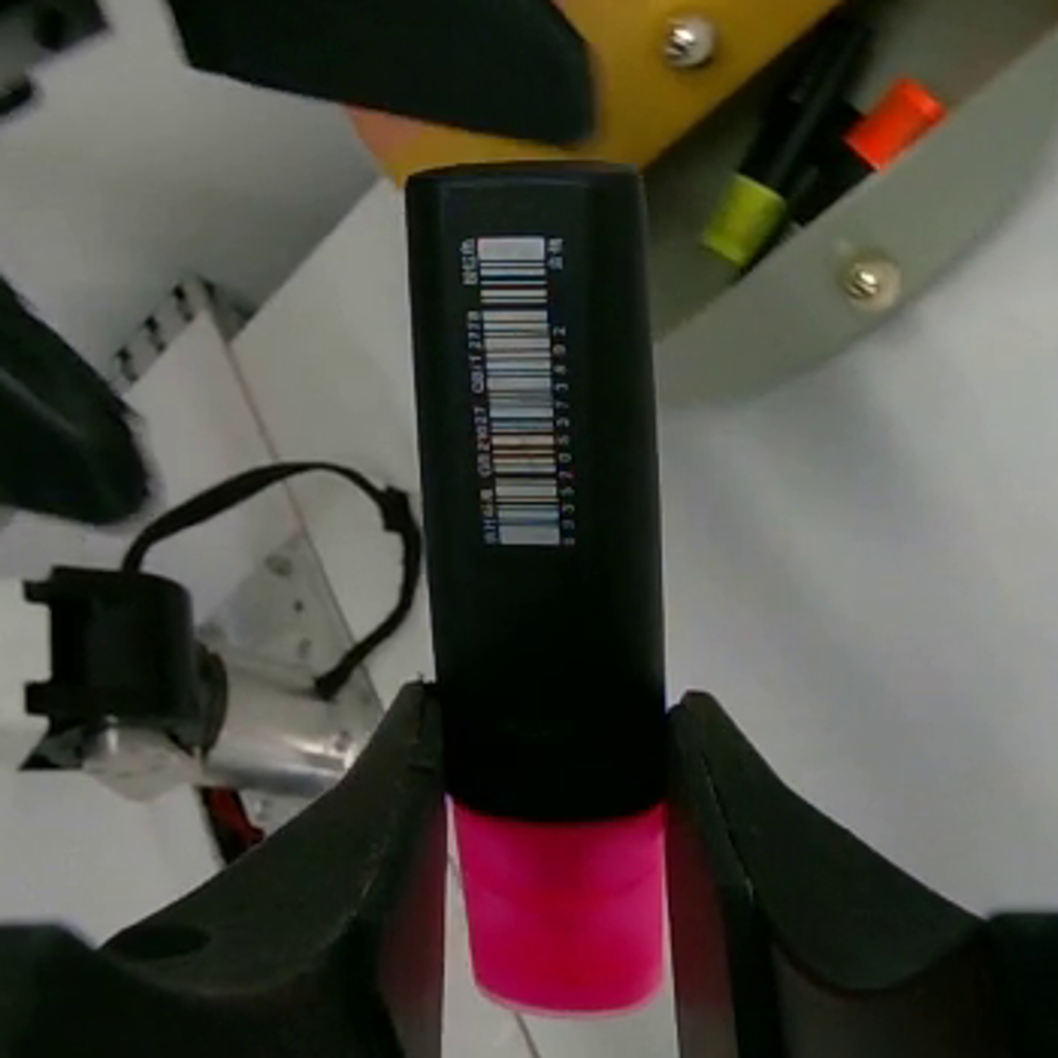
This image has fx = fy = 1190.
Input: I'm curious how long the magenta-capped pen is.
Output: Approximately 9.6 cm
